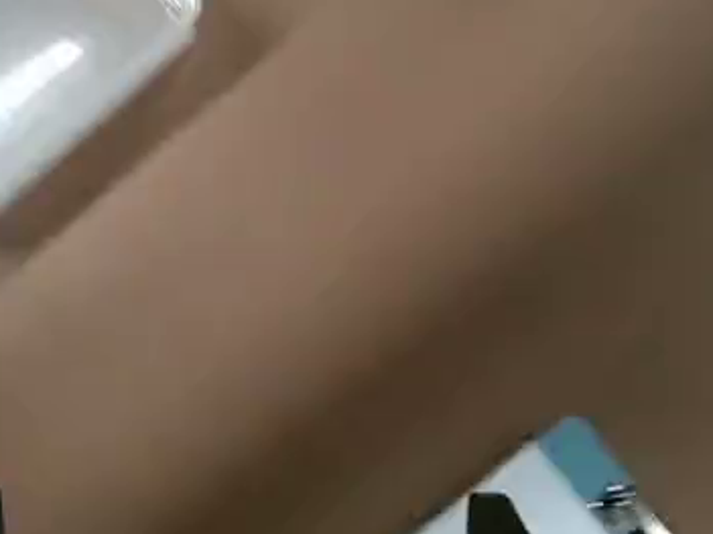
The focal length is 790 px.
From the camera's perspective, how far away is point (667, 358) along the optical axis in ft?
1.873

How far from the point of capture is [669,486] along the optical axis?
584 mm

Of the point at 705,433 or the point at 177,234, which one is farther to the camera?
the point at 705,433

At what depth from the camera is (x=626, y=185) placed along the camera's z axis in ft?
1.811

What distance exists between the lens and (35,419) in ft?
1.712

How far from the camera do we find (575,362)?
22.18 inches

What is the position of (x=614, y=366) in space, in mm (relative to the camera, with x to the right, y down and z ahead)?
(178, 69, 567)

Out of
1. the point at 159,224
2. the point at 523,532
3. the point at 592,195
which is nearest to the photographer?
the point at 523,532

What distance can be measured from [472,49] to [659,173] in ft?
0.504

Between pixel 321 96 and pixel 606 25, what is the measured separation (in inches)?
7.69

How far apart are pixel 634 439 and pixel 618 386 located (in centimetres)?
4.1

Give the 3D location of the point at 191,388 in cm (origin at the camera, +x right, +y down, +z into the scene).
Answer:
(-11.3, 8.3, 53.3)

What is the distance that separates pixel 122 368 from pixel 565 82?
35.5 cm

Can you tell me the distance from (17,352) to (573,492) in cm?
39.9

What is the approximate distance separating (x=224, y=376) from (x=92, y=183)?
15.7 cm

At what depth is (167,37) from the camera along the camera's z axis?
1.450ft

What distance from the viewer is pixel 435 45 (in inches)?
20.64

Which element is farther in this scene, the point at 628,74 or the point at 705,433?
the point at 705,433

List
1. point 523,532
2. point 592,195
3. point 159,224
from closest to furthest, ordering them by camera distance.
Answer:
point 523,532 → point 159,224 → point 592,195

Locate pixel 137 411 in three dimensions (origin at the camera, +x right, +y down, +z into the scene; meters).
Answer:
(-0.150, 0.099, 0.530)

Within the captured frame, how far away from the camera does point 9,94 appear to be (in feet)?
1.613

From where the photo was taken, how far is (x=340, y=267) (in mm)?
535
